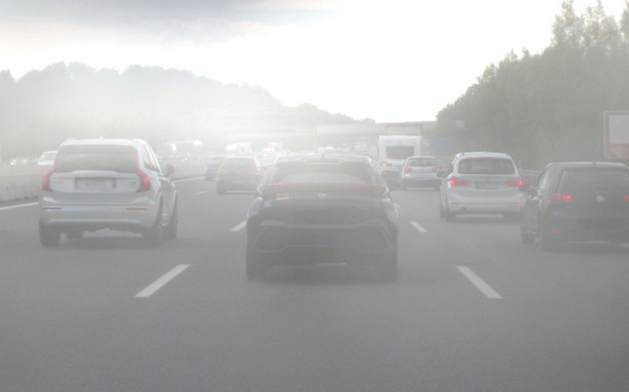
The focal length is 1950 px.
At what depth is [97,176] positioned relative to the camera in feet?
96.7

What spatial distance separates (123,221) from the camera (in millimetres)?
29462

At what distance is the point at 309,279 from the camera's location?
2155cm

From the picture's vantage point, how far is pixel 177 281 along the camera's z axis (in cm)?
2400

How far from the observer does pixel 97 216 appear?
96.8ft

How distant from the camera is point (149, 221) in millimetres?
29566

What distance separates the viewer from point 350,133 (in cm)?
2160

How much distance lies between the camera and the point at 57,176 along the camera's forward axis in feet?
97.0
